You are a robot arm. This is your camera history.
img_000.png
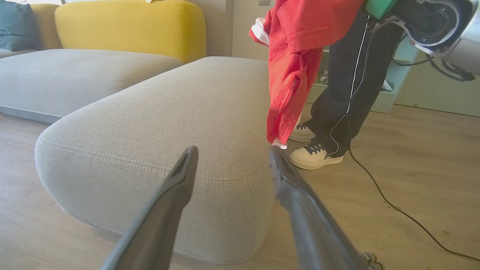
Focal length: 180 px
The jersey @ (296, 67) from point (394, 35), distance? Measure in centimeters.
56 cm
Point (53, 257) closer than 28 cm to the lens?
no
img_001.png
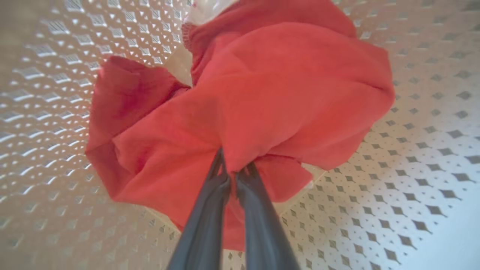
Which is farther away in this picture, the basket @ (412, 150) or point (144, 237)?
point (144, 237)
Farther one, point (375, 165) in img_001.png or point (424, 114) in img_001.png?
point (375, 165) in img_001.png
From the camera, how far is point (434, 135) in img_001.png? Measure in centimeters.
12 cm
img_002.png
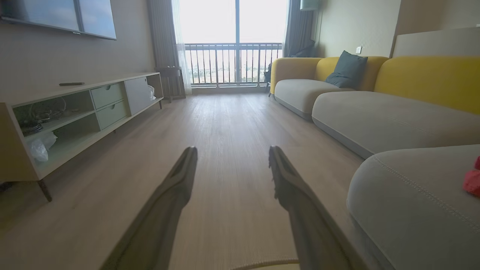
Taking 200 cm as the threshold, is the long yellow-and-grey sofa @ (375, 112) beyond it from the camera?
no
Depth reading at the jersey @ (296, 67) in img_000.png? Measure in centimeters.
20 cm
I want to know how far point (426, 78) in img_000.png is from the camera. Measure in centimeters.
151 cm
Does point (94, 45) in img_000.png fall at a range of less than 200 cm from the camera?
yes
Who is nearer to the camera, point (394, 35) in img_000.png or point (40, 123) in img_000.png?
point (394, 35) in img_000.png
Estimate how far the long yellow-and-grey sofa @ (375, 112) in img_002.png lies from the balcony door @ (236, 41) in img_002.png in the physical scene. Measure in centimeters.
300 cm
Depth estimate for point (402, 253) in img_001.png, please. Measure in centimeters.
11 cm
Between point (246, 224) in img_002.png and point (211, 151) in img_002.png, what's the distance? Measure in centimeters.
67 cm
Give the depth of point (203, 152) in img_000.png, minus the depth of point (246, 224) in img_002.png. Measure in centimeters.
-40 cm
